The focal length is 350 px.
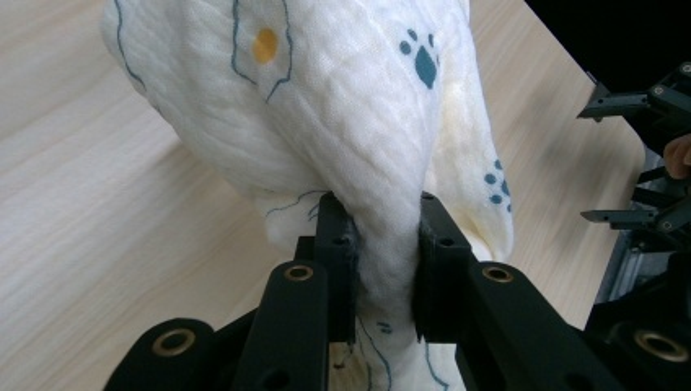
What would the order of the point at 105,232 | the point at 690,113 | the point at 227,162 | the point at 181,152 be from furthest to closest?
the point at 690,113 > the point at 181,152 > the point at 105,232 > the point at 227,162

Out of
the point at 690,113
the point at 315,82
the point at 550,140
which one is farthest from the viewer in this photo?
the point at 550,140

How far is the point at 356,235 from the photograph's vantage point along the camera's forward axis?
0.086m

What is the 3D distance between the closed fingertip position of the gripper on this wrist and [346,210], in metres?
0.025

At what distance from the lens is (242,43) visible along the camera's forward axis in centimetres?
8.7

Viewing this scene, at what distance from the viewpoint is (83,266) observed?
17.3 centimetres

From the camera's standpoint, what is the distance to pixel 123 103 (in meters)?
0.196

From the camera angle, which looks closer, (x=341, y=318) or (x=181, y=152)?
(x=341, y=318)

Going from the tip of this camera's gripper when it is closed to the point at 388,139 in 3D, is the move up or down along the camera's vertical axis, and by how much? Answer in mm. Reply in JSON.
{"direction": "up", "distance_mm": 19}

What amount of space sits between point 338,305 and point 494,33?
1.126 feet

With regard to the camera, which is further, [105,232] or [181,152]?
[181,152]

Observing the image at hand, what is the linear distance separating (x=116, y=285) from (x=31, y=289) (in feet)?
0.111

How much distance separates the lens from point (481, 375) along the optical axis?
0.222 ft

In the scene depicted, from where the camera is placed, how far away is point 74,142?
183mm

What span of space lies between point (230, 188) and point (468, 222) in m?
0.140

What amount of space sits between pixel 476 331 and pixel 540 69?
1.173ft

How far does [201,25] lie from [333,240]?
0.205ft

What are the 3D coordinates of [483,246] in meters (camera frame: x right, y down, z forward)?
(0.047, 0.018, 0.119)

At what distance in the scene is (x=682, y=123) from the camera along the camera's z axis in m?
0.251

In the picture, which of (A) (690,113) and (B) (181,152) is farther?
(A) (690,113)

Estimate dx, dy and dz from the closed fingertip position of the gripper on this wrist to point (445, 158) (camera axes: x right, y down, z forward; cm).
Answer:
(2.3, -1.9, 0.5)

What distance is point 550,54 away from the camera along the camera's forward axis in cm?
35.9

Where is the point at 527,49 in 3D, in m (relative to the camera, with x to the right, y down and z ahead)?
(0.182, -0.144, 0.346)

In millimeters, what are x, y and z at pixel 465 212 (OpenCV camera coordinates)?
(42, 6, 120)

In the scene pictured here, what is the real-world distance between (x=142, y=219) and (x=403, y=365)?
15.8 centimetres

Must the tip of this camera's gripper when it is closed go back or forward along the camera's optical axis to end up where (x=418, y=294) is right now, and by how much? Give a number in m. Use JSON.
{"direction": "back", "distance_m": 0.026}

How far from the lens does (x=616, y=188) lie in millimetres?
350
